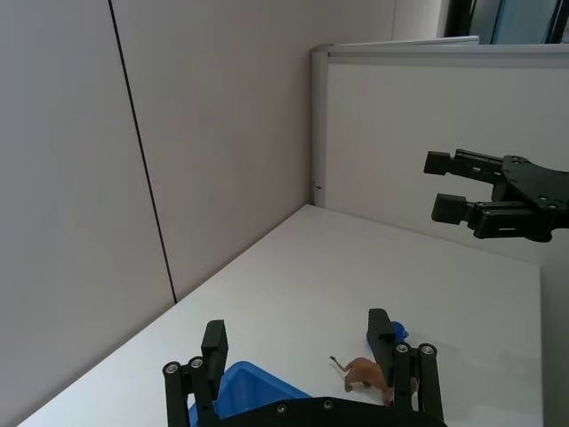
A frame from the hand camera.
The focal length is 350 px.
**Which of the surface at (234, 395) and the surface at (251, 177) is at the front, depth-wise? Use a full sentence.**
Between the surface at (234, 395) and the surface at (251, 177), the lens is nearest to the surface at (234, 395).

